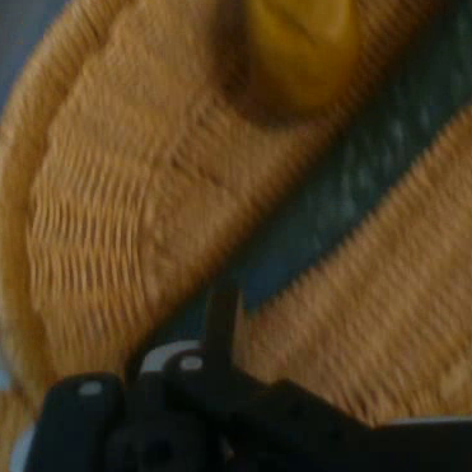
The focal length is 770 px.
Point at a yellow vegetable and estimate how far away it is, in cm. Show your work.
Pixel: (299, 3)
Endpoints: (246, 17), (355, 4)
Apparent span = √((355 − 246)² + (17 − 4)²) = 110 px
Actual span ≈ 4.7 cm
Depth = focal length × actual span ÷ apparent span = 770 × 4.7 ÷ 110 = 32.9 cm
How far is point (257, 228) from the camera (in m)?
0.34
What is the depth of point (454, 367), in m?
0.33
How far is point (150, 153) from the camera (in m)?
0.35
